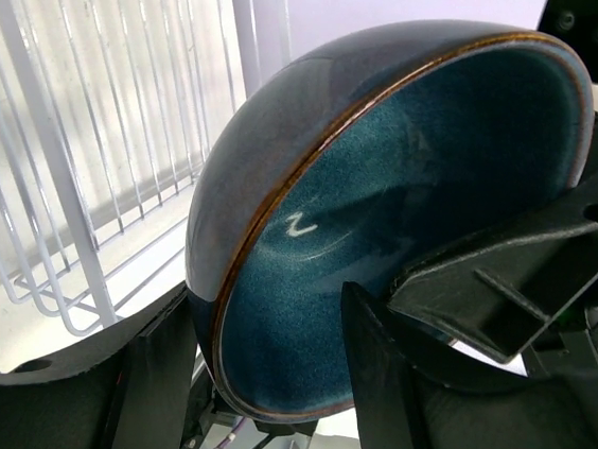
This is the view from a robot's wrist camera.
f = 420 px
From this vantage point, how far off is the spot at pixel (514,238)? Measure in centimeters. Approx. 13.7 cm
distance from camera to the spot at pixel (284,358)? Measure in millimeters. Approx. 167 mm
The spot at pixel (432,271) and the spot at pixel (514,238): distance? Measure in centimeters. Approx. 3.1 cm
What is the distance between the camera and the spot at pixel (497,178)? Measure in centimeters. Approx. 16.6 cm
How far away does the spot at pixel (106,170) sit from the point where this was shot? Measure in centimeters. Approx. 34.1 cm
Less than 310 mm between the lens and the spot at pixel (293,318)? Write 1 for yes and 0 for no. 1
